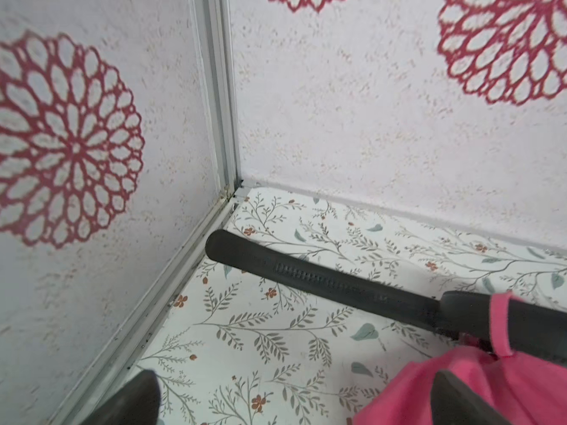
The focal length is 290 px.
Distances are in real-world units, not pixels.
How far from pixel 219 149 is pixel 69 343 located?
31.1 centimetres

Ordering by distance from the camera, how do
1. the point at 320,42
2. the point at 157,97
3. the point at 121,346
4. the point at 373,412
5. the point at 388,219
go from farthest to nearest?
the point at 388,219 → the point at 320,42 → the point at 157,97 → the point at 121,346 → the point at 373,412

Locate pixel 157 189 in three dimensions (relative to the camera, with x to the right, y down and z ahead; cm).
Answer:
(-16.0, -2.7, 37.9)

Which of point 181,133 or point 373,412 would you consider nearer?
point 373,412

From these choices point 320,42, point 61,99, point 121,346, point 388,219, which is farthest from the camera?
point 388,219

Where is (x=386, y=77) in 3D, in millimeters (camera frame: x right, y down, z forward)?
(143, -175, 393)

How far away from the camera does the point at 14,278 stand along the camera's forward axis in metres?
0.246

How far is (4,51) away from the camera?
0.213m

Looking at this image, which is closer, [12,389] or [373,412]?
[373,412]

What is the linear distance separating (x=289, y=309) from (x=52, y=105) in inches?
11.18

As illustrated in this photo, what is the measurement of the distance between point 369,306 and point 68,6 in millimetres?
383

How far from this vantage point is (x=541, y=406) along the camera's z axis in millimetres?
202

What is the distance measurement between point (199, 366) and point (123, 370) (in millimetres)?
74

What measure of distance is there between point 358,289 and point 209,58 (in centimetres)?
35.9

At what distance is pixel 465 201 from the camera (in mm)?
446

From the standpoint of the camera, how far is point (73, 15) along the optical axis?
0.250 m

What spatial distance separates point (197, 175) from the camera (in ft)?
1.467

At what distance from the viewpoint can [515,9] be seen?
308 mm

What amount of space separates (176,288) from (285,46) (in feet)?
1.112

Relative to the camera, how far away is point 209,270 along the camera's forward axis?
1.229ft

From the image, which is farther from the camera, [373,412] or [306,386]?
[306,386]

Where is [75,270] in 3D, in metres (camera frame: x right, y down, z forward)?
(-0.204, 0.054, 0.294)

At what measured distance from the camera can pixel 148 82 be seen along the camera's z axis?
336 mm
